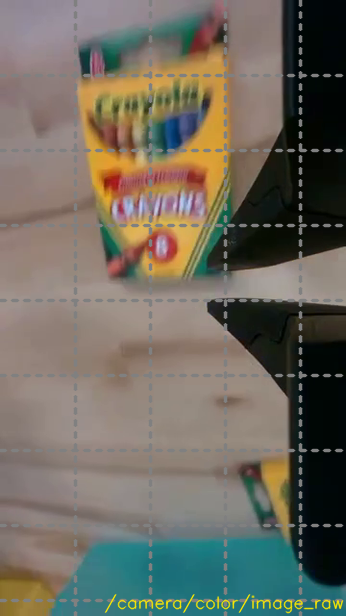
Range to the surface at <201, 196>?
152 millimetres
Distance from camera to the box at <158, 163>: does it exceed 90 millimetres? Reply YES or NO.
YES
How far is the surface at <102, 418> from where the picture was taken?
248 millimetres
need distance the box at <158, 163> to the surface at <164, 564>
313 millimetres
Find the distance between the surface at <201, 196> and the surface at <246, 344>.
99 millimetres
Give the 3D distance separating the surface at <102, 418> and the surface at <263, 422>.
123 millimetres
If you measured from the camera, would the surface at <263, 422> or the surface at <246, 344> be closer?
the surface at <246, 344>
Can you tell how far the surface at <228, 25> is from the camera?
132 millimetres
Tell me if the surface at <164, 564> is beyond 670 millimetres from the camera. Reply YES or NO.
NO
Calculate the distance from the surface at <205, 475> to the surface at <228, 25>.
273 millimetres
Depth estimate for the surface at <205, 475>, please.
243 millimetres
